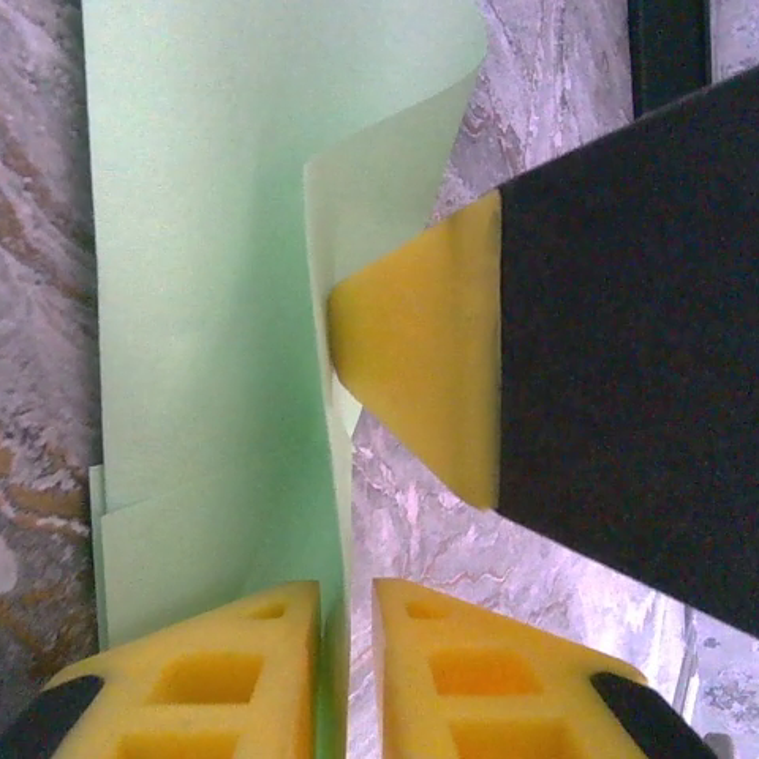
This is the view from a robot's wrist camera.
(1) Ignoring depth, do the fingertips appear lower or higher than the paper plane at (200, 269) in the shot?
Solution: The fingertips are lower in the shot.
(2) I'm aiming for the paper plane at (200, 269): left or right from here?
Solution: The paper plane at (200, 269) lies to the gripper's left.
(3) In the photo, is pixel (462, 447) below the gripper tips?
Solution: No.
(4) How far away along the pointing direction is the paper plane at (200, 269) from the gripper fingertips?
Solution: Along the gripper's pointing direction, the paper plane at (200, 269) lies ahead of the fingertips by 0.7 in.
